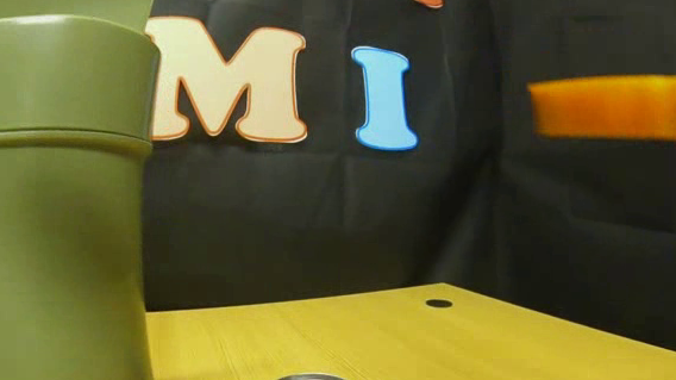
- Estimate how far from the lens pixel (312, 13) is.
- Roughly 773mm
- What's the distance to pixel (618, 213) from the camera position?
- Roughly 714mm
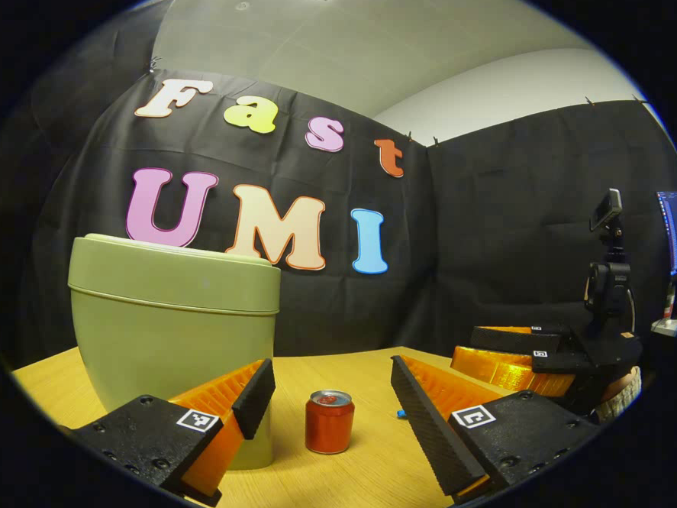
- Estimate how far from the lens pixel (522, 151) is.
- Roughly 790mm
- What's the distance to pixel (158, 207) from the camera position?
- Roughly 573mm
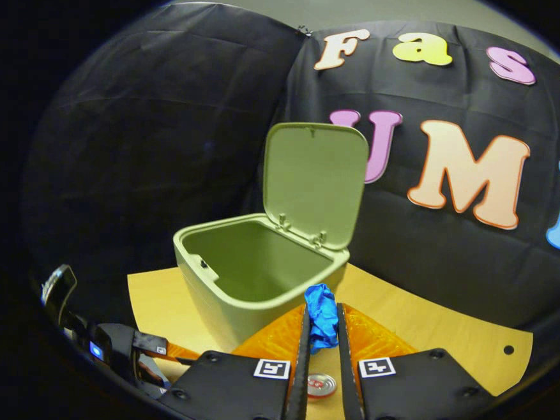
- Estimate how far from the lens pixel (306, 103) is.
- Roughly 893mm
- What's the distance to pixel (314, 191) from the camera position?
- Roughly 301mm
